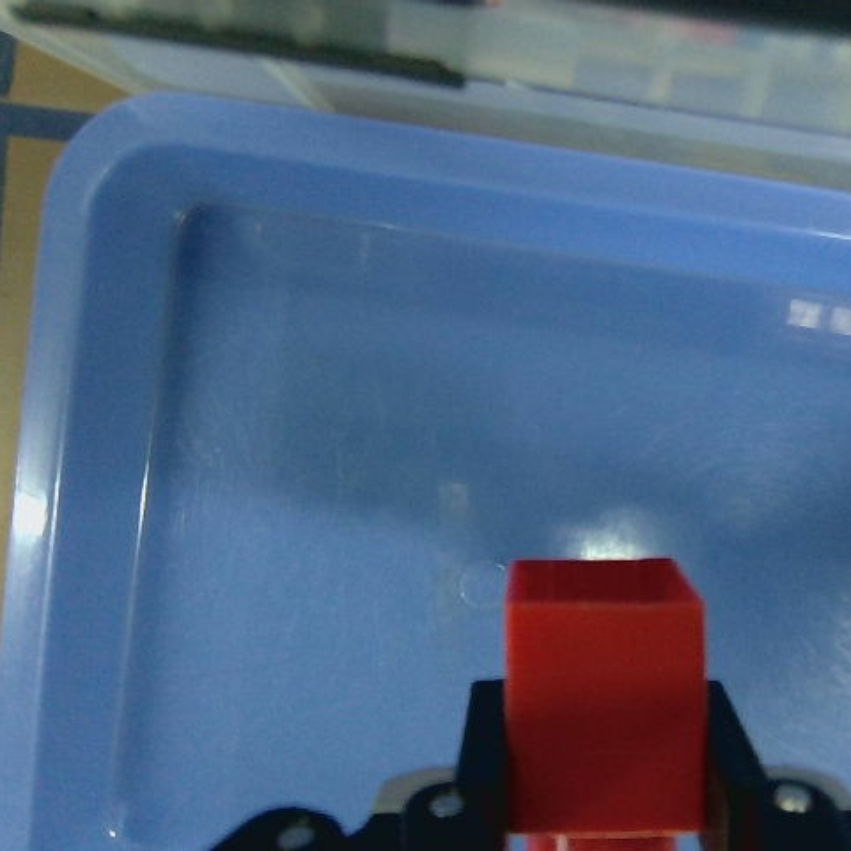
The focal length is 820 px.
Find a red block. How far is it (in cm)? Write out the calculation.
Position in the image: (605, 678)
Endpoints: (506, 697), (706, 697)
Apparent size = 706 − 506 = 200 px
Physical size ≈ 3.3 cm
Depth = focal length × physical size ÷ apparent size = 820 × 3.3 ÷ 200 = 13.5 cm
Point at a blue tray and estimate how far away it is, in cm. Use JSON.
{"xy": [353, 364], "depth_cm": 26.0}
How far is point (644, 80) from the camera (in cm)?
9.9
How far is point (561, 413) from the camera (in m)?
0.262
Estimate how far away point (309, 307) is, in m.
0.259
